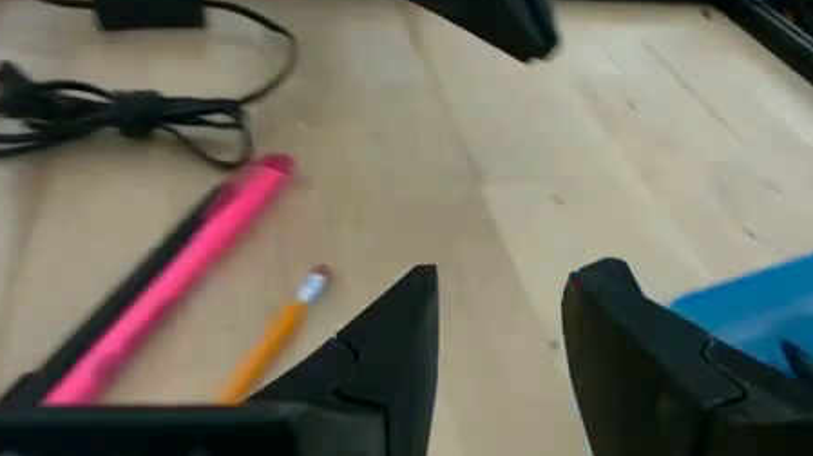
In the wrist cam, what up/down offset separates the end effector's pointing axis from the orange pencil @ (286, 321)?
A) up by 63 mm
B) down by 63 mm
Answer: B) down by 63 mm
From the fingertips, how far forward (along the gripper axis) is the orange pencil @ (286, 321)?
A) 125 mm
B) 56 mm
C) 84 mm
D) 185 mm
Answer: C) 84 mm
Is the gap between the fingertips and the pink pen smaller than 300 mm?
A) Yes
B) No
Answer: A) Yes
You're trying to reach the orange pencil @ (286, 321). Move left or right?
A) right
B) left
Answer: B) left
